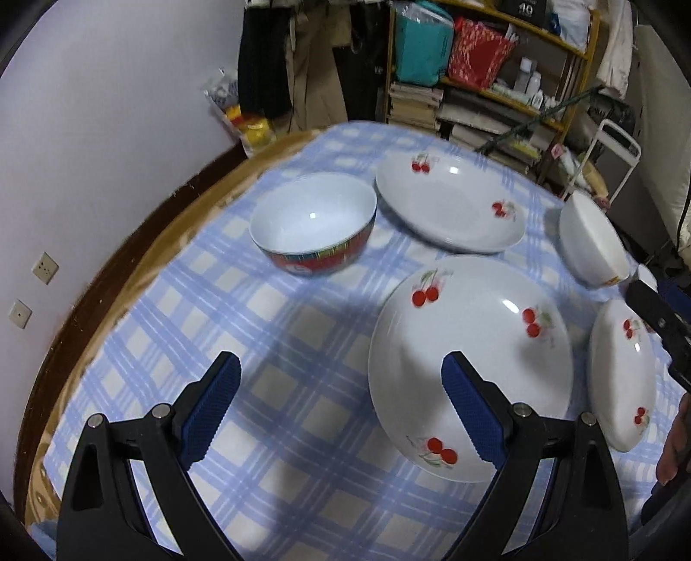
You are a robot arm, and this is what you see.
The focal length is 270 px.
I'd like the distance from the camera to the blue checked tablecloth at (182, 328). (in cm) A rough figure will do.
21 cm

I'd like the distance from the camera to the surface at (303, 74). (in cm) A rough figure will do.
73 cm

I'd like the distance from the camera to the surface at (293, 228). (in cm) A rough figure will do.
25 cm

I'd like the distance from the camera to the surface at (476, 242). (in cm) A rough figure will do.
26 cm

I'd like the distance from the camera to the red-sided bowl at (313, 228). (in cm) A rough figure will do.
26 cm

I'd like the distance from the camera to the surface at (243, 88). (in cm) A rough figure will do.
70 cm

